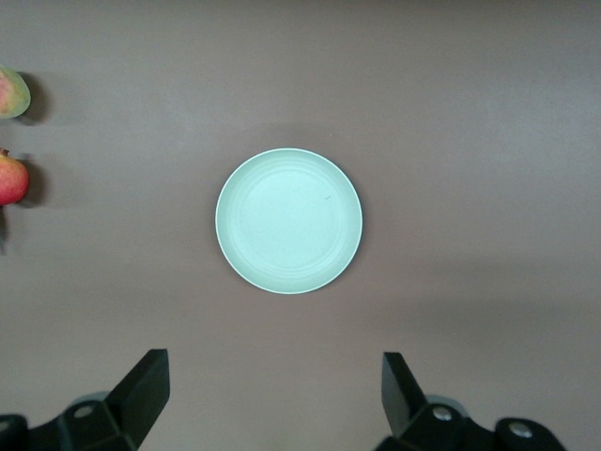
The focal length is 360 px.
1. How far from the spot at pixel (53, 154) is the spot at pixel (414, 53)?
Options: 1331 mm | 891 mm | 596 mm | 1990 mm
596 mm
2. What depth does the camera see the spot at pixel (574, 313) at?
Options: 973 mm | 572 mm
572 mm
3. Measure the straight-line distance from the spot at pixel (558, 26) to the spot at pixel (370, 327).
Options: 1016 mm | 1962 mm | 3790 mm | 526 mm
526 mm
